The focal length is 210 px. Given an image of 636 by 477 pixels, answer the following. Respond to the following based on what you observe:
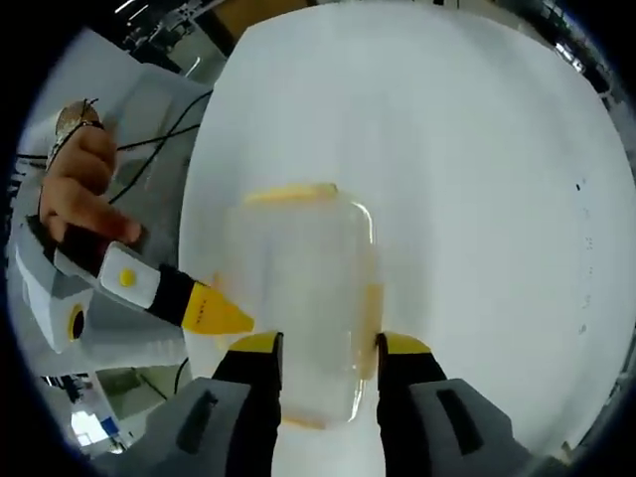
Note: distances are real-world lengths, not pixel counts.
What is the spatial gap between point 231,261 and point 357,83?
264 millimetres

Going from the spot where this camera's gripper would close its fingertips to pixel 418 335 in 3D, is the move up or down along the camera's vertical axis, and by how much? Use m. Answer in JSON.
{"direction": "down", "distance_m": 0.032}

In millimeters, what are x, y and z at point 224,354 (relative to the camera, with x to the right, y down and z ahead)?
(-130, 143, 218)

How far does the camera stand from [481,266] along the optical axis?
0.161 metres

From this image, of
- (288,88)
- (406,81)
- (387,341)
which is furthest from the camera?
(288,88)

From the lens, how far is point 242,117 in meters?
0.240

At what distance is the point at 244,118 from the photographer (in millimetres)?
239

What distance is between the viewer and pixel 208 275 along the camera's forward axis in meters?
0.229

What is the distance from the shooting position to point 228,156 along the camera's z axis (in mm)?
238

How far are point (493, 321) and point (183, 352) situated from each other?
41.5 cm

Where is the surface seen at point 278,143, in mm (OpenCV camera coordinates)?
(-55, -114, 220)

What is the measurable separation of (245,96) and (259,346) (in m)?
0.325

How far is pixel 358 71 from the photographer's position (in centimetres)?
20.7

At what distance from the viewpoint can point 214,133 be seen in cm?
25.2

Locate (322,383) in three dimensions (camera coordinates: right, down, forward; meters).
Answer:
(-0.004, 0.149, 0.187)

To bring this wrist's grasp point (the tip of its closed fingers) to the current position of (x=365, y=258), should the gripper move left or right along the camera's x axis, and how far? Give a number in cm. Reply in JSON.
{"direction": "right", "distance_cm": 2.4}

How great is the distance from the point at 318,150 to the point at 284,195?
6.0 cm

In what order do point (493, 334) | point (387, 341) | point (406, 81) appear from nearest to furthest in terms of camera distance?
point (387, 341), point (493, 334), point (406, 81)

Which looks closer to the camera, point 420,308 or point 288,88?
point 420,308

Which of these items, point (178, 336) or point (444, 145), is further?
point (178, 336)

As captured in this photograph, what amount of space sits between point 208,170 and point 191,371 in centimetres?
30.4

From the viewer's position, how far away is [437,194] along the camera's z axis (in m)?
0.177

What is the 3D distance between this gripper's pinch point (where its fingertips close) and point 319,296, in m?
0.070

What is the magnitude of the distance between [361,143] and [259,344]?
0.197 m

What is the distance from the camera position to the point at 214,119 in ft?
0.843

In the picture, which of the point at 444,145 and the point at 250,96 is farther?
the point at 250,96

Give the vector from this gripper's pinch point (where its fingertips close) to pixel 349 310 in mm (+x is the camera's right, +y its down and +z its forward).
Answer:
(10, 8, 60)
